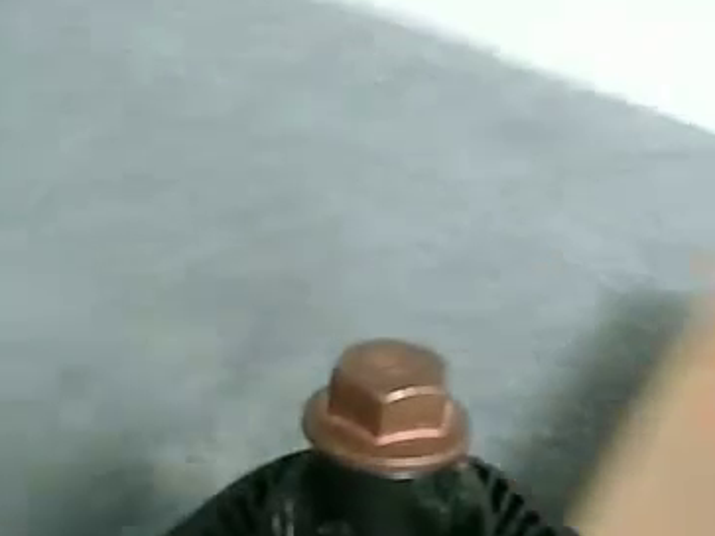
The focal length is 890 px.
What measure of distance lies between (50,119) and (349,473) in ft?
0.85

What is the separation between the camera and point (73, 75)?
35.4 cm

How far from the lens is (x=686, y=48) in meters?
0.42

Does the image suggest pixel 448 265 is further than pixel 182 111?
No

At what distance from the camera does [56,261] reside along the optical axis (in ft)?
0.91

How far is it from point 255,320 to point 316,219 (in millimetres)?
56

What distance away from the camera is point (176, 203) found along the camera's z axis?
30.9 centimetres

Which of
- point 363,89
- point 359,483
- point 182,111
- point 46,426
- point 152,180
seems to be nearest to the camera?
point 359,483

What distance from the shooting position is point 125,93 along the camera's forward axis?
1.157 ft

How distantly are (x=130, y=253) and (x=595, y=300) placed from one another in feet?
0.52

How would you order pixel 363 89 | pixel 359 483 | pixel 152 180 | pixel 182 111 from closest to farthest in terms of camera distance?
pixel 359 483
pixel 152 180
pixel 182 111
pixel 363 89

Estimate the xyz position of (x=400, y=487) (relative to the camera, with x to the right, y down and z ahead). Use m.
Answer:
(0.005, 0.027, 0.110)

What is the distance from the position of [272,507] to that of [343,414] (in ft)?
0.05

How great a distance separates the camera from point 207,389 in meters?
0.25

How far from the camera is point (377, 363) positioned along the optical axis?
4.43 inches

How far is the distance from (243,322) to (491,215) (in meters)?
0.12

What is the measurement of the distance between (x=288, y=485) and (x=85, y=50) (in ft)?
0.97

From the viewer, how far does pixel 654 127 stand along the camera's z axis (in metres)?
0.42

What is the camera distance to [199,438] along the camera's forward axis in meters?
0.24

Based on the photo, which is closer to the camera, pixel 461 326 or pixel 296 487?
pixel 296 487

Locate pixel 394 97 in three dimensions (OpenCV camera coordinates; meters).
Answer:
(0.016, -0.074, 0.389)

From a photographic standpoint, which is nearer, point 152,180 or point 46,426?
point 46,426

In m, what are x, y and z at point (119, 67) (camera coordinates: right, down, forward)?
(-0.094, -0.079, 0.365)
